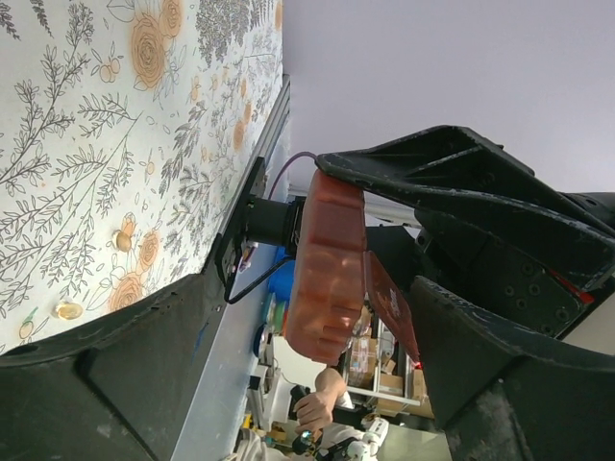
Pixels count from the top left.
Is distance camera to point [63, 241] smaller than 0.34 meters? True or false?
true
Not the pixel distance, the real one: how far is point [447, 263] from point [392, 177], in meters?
0.078
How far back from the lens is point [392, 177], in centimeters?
16.8
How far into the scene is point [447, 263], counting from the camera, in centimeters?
21.7
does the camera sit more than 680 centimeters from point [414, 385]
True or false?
false
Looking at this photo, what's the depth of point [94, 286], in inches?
9.1
